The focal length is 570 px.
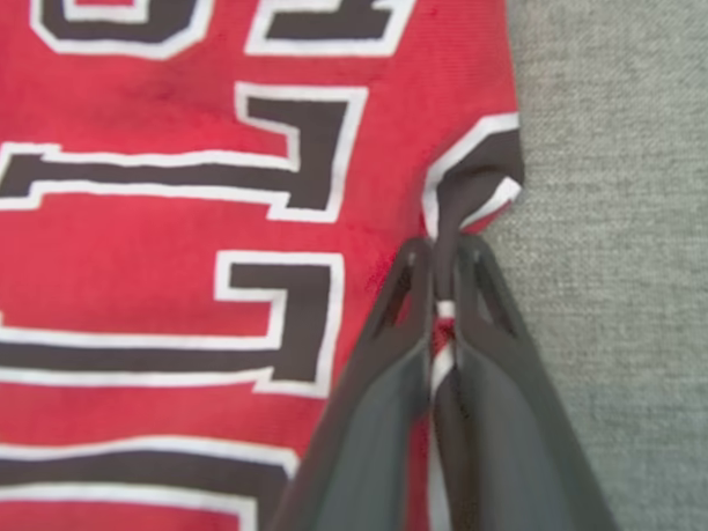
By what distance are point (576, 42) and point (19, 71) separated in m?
0.10

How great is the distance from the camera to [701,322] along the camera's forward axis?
0.09 m

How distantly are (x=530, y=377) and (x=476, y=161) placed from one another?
0.03 m

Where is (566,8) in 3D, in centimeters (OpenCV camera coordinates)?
(3.9, -4.8, 9.8)

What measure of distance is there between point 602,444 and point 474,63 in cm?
6.2

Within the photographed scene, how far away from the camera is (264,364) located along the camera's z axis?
9.3 centimetres

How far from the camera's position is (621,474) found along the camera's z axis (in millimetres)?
87

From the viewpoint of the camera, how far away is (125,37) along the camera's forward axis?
0.311ft

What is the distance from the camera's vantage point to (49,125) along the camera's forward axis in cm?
10.3

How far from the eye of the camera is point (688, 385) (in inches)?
3.37

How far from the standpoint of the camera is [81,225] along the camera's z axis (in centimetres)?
10.1

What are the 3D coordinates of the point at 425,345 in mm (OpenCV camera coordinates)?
(10, 11, 78)

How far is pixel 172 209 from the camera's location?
9.7 cm

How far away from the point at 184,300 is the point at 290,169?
2.7 cm

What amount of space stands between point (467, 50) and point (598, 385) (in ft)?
0.18

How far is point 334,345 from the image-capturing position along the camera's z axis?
0.299ft

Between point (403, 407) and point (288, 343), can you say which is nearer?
point (403, 407)

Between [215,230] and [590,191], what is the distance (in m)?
0.06

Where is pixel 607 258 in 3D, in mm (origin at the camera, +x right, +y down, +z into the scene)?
(42, -1, 90)
